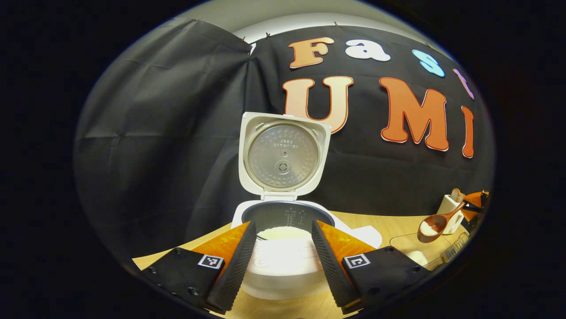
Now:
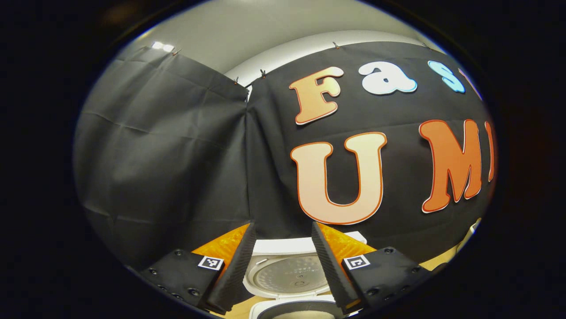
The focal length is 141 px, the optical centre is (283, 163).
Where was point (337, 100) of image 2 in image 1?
[323, 56]
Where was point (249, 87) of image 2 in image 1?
[253, 44]
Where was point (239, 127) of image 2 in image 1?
[242, 70]
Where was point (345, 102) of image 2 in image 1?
[329, 58]
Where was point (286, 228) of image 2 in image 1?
hidden
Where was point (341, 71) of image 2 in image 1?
[332, 41]
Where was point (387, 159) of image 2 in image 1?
[353, 94]
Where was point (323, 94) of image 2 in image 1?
[314, 52]
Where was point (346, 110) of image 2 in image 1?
[329, 63]
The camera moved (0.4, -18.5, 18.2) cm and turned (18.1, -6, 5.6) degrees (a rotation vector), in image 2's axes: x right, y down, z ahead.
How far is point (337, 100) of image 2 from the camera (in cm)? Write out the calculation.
In image 1: (323, 56)
Lens distortion: too large to triangulate
Depth: about 48.1 cm
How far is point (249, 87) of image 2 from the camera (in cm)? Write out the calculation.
In image 1: (253, 44)
Lens distortion: too large to triangulate
Depth: about 99.9 cm
